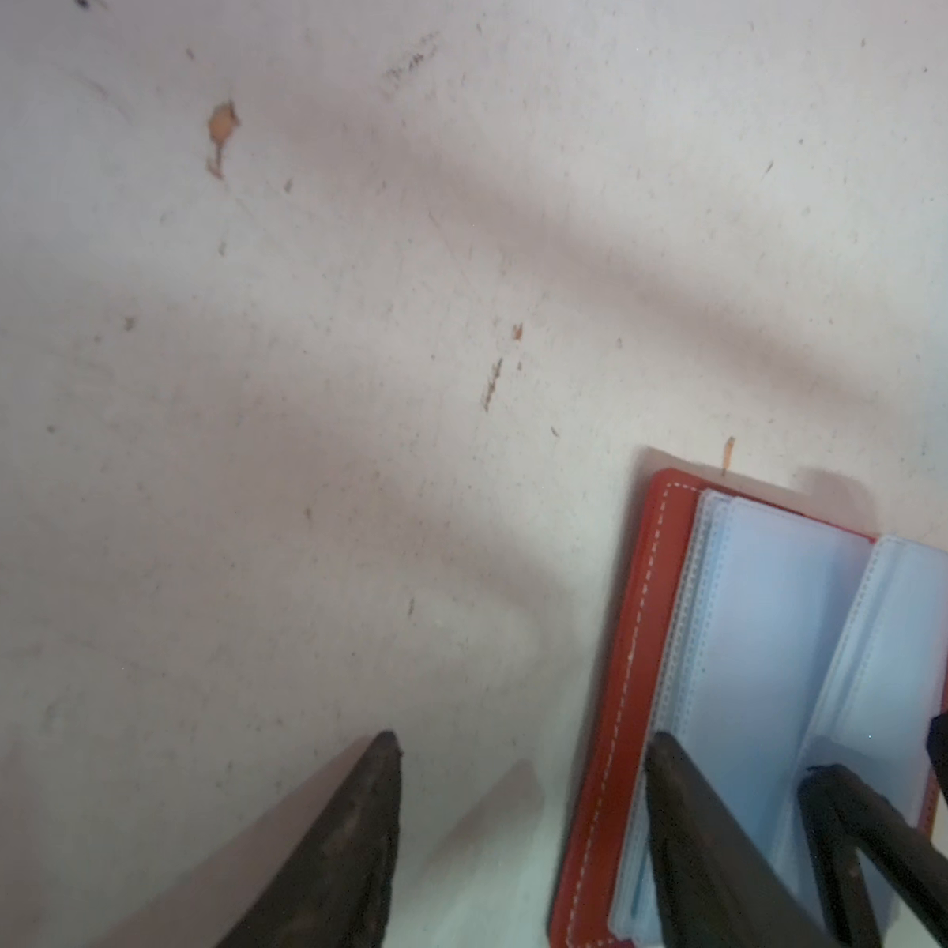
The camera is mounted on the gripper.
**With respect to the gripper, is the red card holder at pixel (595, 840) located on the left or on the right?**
right

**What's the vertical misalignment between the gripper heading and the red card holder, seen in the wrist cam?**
3.2 centimeters down

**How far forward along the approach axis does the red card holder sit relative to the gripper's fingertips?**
0.7 centimeters

